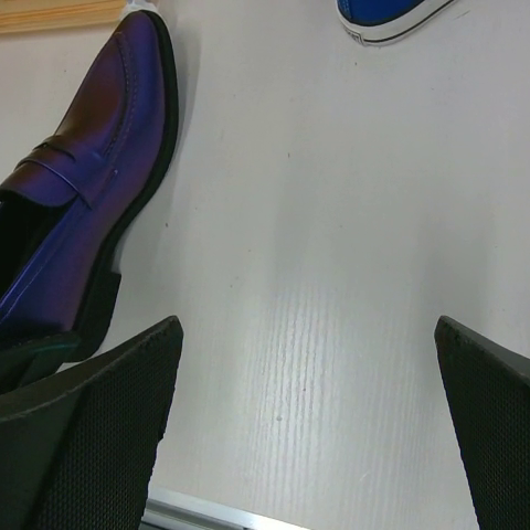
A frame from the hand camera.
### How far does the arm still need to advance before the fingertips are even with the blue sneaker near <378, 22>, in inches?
9.9

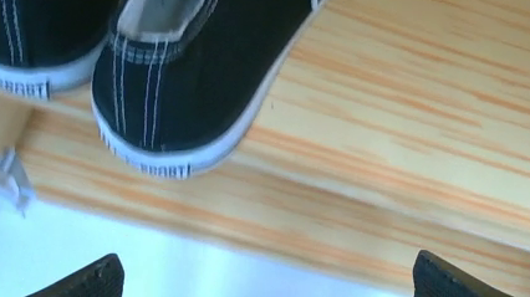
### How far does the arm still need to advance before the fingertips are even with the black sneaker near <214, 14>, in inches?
3.4

